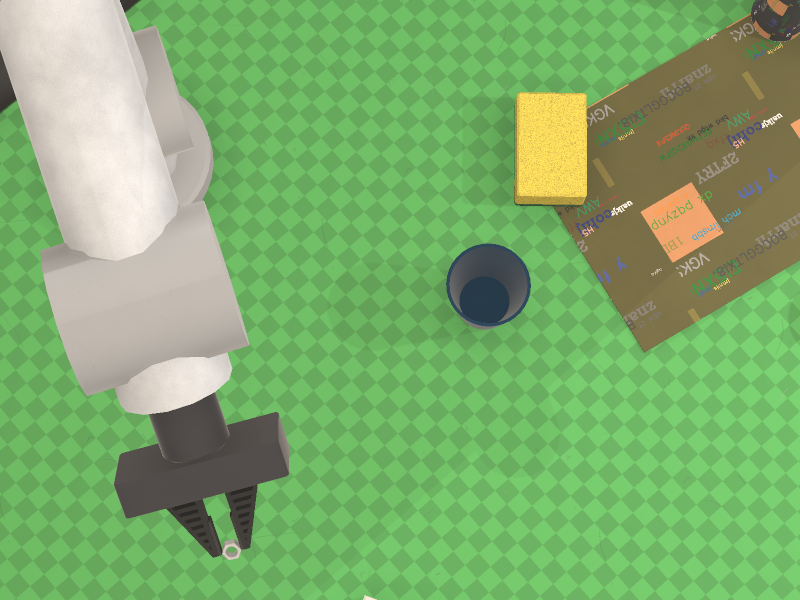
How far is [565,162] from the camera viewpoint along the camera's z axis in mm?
1657

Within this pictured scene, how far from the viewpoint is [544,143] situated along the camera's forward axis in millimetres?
1660

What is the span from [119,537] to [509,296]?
416mm

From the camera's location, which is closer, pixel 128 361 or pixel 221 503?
pixel 128 361

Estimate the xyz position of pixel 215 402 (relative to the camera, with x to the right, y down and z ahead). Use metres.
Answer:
(-0.131, 0.073, 1.289)

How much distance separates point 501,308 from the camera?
1669mm

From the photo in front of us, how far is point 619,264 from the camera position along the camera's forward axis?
1.679 m

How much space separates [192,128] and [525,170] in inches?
12.14

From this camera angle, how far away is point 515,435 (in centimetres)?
165.1

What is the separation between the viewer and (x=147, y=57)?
4.848 feet

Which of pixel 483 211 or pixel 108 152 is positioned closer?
pixel 108 152

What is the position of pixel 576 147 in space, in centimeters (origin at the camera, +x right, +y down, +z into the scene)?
(16.2, -14.0, 166.0)

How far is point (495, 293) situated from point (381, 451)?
0.589 ft

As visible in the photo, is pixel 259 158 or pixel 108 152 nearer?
pixel 108 152

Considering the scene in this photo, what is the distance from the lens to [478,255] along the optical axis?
63.83 inches

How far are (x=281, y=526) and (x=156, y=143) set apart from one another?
50.1 cm

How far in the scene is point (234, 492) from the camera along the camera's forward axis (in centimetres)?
132.0
